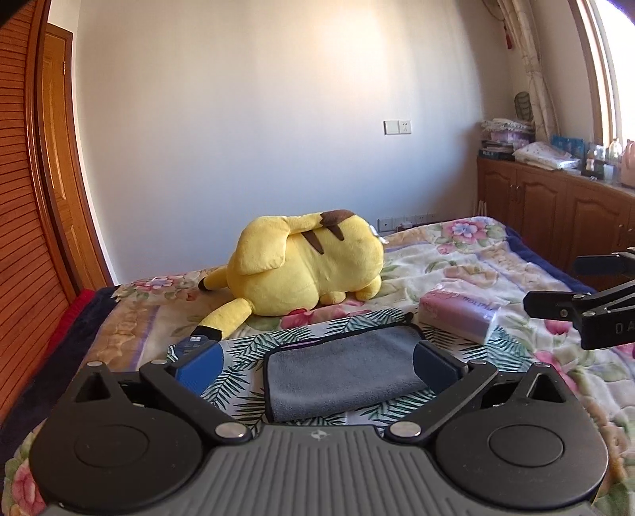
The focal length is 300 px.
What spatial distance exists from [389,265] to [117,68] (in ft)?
5.800

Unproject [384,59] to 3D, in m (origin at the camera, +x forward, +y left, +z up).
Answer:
(1.294, -0.352, 1.197)

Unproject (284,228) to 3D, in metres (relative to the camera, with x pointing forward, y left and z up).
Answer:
(0.637, 0.080, 0.101)

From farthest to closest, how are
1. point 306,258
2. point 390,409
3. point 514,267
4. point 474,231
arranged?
point 474,231, point 514,267, point 306,258, point 390,409

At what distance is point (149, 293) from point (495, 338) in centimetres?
88.2

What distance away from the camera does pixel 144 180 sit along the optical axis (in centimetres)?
136.1

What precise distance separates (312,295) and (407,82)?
56.25 inches

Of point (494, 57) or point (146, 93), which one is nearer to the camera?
point (146, 93)

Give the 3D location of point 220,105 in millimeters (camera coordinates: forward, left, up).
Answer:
(1284, 518, 879)

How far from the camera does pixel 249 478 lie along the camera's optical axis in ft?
0.148

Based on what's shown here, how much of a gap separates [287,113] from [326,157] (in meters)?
0.319

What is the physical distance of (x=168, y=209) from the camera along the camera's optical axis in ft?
4.783

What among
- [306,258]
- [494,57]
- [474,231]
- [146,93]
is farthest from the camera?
[494,57]

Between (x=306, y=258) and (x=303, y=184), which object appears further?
(x=303, y=184)

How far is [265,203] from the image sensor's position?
1.543 m

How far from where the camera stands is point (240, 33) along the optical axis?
1.121 metres

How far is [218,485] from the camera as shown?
0.042 m

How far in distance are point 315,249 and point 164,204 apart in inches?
47.52

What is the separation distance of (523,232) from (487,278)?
96.8 centimetres

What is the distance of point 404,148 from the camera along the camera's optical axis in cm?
152.7

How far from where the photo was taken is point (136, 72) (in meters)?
1.090

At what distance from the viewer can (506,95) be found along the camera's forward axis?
4.665 ft
